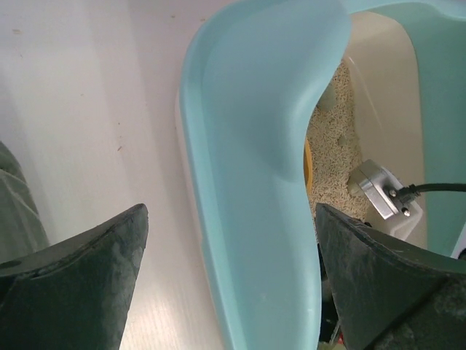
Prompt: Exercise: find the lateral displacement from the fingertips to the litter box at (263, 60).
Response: For the litter box at (263, 60): 1.9 cm right.

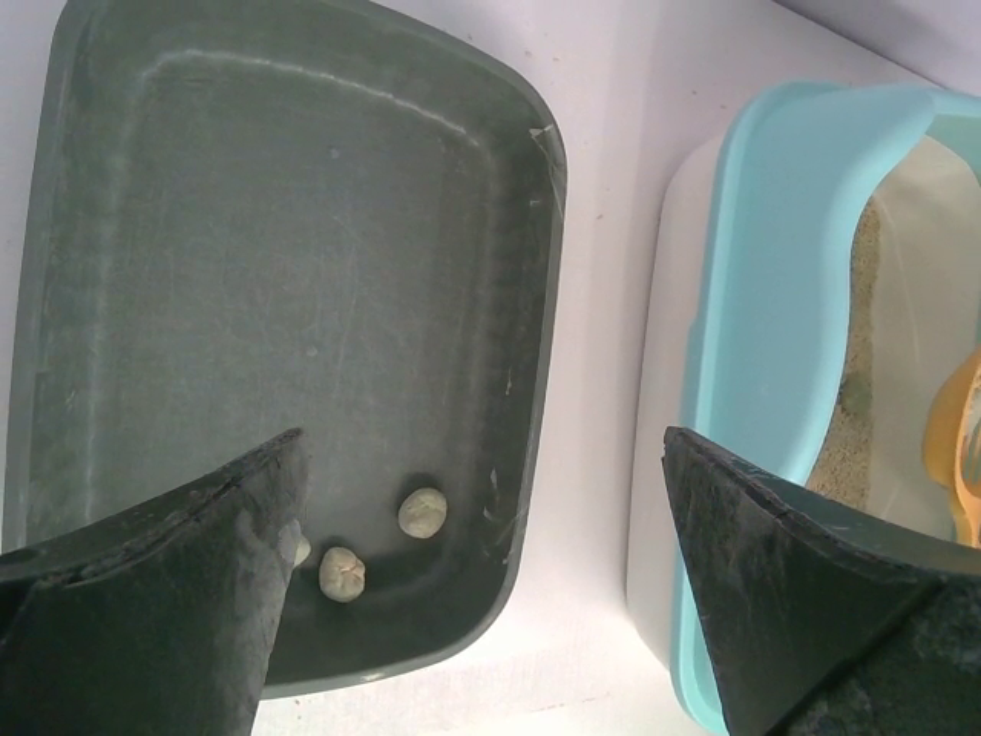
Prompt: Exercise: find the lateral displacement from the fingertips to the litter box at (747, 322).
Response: For the litter box at (747, 322): 15.8 cm right.

